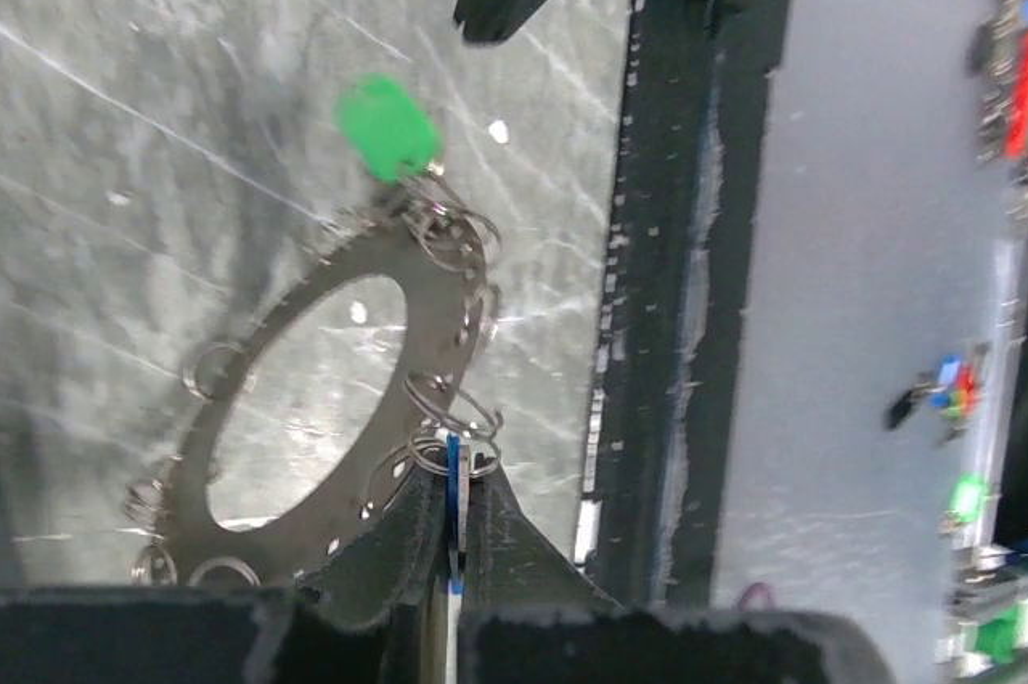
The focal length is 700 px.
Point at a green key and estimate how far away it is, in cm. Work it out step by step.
Pixel: (386, 127)
Endpoints: (354, 87), (420, 172)
Size in pixels = sqrt((420 - 354)^2 + (172 - 87)^2) = 108 px
Actual size ≈ 4.2 cm
Distance = focal length * actual size / size in pixels = 700 * 4.2 / 108 = 27.2 cm
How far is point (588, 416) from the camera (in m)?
0.368
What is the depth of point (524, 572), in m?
0.083
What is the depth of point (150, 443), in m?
0.246
